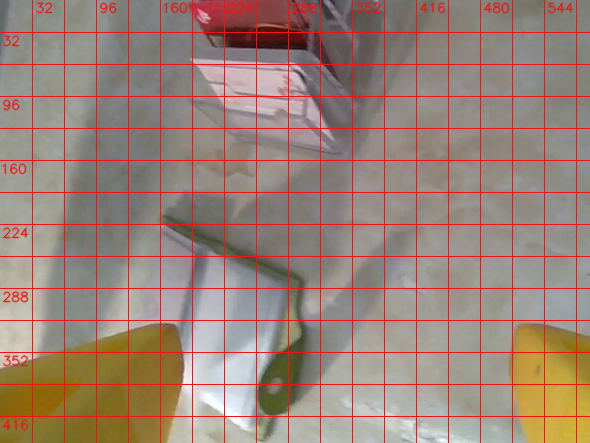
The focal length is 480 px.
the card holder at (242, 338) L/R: Left.
